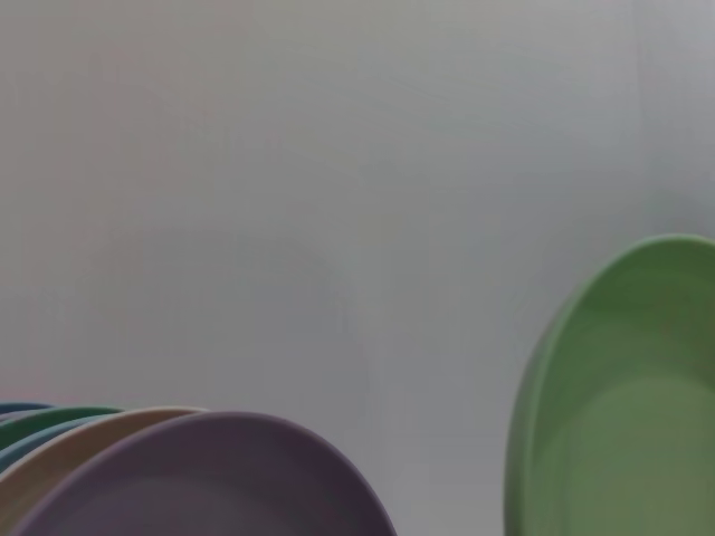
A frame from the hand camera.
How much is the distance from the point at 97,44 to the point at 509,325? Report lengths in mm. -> about 364 millimeters
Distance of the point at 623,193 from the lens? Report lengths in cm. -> about 65.6 centimeters
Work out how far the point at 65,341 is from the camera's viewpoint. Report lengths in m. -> about 0.377 meters
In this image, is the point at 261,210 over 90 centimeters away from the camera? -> no
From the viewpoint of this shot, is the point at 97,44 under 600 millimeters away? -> yes
